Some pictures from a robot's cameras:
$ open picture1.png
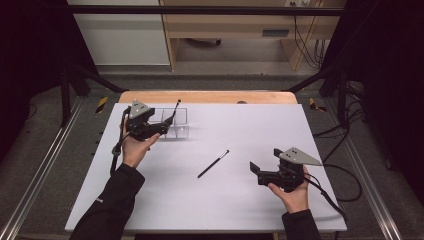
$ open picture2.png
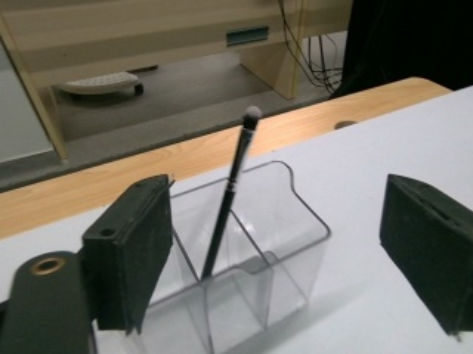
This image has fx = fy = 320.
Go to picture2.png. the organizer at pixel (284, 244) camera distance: 238 millimetres
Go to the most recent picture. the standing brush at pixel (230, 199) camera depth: 203 millimetres
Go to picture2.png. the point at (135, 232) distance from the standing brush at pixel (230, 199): 131 millimetres
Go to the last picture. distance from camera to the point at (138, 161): 410 millimetres
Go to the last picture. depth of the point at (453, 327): 71 millimetres
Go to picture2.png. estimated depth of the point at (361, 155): 383 millimetres
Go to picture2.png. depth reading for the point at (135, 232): 73 millimetres
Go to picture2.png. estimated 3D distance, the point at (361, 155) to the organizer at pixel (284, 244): 200 millimetres
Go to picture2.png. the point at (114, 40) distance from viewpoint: 1195 millimetres
